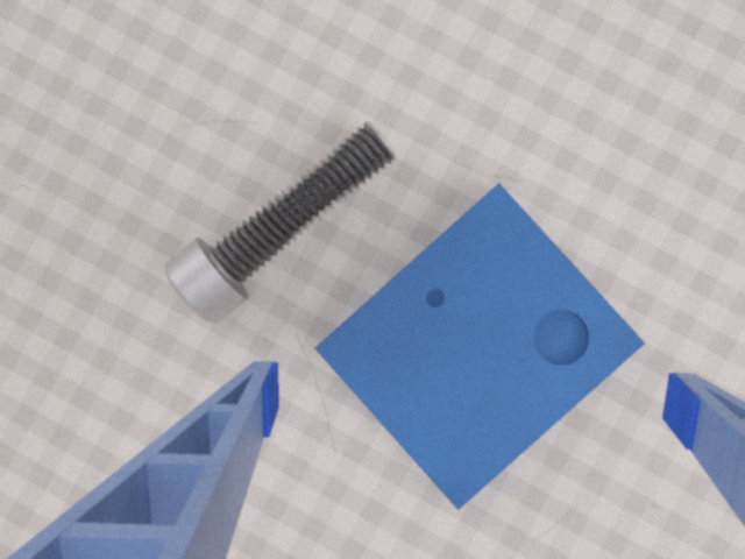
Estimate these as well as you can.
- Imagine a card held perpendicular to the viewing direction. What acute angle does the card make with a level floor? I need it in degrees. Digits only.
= 2
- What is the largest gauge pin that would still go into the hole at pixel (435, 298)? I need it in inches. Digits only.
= 0.2
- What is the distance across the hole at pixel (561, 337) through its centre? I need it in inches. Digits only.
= 0.7
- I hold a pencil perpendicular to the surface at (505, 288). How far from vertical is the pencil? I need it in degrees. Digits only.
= 0
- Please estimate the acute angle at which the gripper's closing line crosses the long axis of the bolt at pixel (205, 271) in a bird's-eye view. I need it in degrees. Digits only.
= 40
